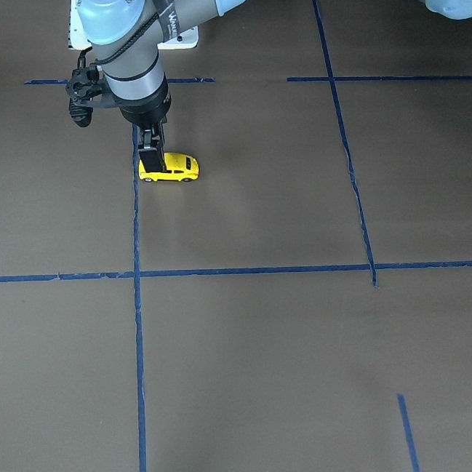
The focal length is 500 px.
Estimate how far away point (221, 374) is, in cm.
77.7
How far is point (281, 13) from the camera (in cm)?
108.1
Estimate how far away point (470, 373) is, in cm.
78.8
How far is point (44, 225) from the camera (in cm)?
85.7
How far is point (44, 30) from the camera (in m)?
1.03
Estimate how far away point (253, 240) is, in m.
0.87
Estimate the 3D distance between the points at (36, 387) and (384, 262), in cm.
60.4
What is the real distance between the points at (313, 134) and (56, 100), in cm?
49.7
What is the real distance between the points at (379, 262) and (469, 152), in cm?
31.4
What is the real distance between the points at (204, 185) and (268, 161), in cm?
13.2
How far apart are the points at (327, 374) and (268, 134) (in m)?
0.44
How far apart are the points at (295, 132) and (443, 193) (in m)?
0.29
